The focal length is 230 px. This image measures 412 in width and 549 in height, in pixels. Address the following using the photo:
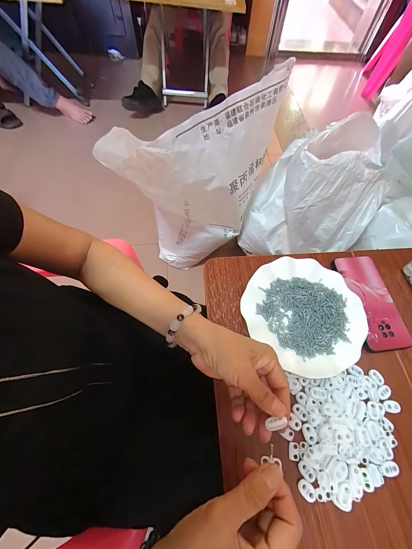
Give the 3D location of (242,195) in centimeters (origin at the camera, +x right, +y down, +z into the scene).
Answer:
(11.2, -23.6, 68.6)

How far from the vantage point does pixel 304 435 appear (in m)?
0.288

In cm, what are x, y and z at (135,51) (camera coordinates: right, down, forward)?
(-47.0, -151.3, 159.9)

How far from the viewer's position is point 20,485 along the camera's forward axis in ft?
0.957

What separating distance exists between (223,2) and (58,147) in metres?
1.174

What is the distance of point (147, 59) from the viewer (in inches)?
53.16

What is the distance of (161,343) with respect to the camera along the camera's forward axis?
0.401m

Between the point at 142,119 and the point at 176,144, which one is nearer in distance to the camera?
the point at 176,144

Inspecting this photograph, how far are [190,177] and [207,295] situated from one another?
1.113 feet

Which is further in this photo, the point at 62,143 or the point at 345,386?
the point at 62,143

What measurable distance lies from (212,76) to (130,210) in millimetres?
988

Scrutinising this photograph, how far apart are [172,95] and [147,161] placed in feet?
4.215

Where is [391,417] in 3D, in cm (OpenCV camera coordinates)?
(25.7, 19.7, 30.4)

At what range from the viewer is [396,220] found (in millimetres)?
695

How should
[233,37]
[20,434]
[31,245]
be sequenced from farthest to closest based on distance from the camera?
[233,37] > [20,434] > [31,245]

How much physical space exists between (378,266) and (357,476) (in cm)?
33.0

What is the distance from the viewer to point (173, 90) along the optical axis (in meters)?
1.409

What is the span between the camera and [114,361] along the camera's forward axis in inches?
15.26

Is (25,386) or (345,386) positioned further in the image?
(25,386)

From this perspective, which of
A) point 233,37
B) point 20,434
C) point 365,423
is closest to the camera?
point 365,423

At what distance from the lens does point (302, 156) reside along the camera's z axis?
561mm

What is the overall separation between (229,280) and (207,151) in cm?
34.5

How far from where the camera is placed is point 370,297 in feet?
1.226
